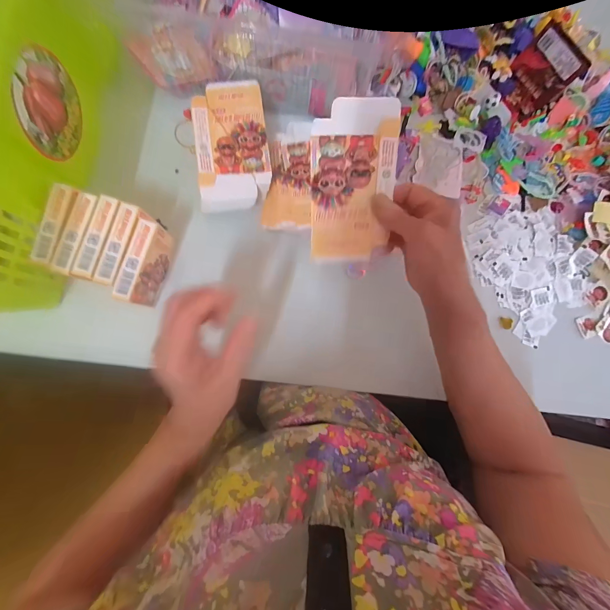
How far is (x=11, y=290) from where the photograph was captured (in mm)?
274

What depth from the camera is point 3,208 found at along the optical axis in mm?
249

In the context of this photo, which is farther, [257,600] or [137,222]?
[137,222]

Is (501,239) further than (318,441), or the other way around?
(501,239)

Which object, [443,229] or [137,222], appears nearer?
[443,229]

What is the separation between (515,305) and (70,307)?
2.165ft

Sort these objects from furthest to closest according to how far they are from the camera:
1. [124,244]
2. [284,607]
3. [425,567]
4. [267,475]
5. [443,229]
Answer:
[124,244], [443,229], [267,475], [425,567], [284,607]

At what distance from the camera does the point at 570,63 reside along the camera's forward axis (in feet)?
1.205

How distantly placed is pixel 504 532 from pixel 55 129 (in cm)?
59.8

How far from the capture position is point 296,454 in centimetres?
26.8

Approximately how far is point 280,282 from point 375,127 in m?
0.200

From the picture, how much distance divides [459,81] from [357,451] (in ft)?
1.663

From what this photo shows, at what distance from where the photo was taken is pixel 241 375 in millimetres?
237

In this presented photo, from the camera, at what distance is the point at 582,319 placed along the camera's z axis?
1.292ft

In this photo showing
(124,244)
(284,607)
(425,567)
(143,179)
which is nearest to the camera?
(284,607)

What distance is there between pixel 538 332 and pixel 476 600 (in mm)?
343

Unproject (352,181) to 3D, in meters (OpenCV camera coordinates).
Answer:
(0.047, -0.120, 0.277)

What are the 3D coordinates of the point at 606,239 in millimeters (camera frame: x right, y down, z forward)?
(421, -92, 397)

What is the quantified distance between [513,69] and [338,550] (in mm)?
626

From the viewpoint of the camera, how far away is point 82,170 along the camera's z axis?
36.4 cm

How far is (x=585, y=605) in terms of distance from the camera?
0.549 feet

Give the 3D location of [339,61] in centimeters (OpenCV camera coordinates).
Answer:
(4.6, -32.2, 37.7)

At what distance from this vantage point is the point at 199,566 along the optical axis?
0.582 ft
